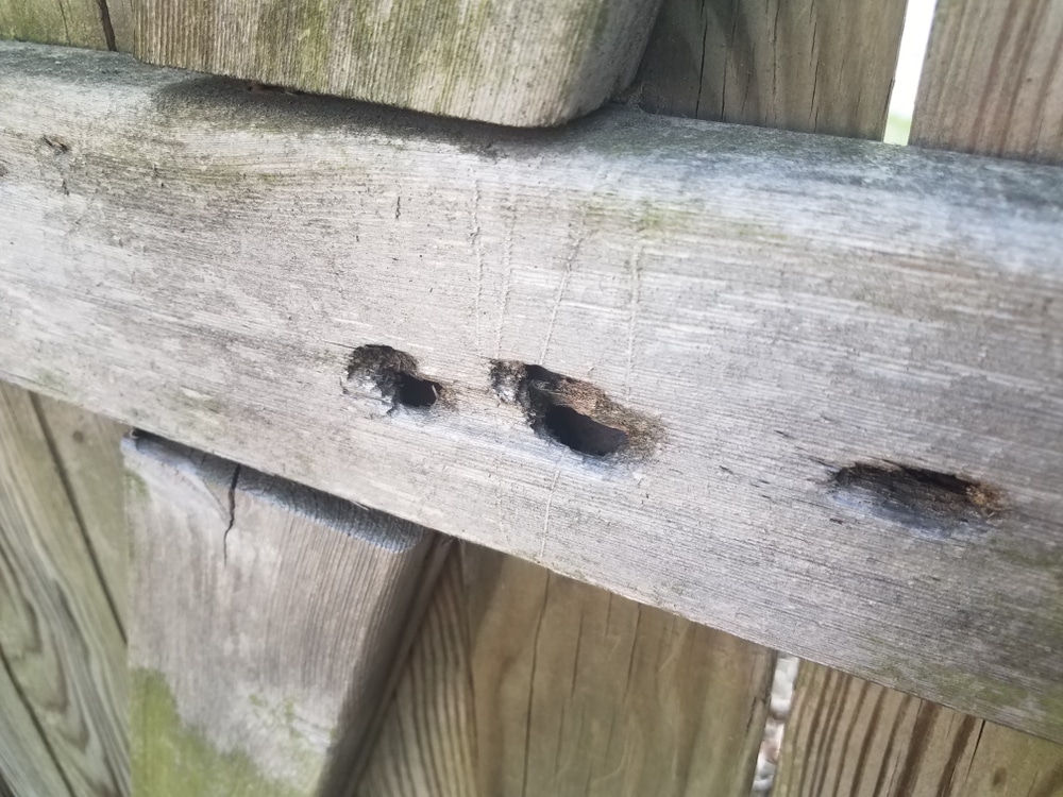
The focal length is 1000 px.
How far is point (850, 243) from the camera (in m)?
0.193
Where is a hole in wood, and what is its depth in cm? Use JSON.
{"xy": [920, 498], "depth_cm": 21.4}
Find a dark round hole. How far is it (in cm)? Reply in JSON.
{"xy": [583, 431], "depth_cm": 25.8}
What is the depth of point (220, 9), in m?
0.232
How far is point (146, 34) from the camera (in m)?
0.243
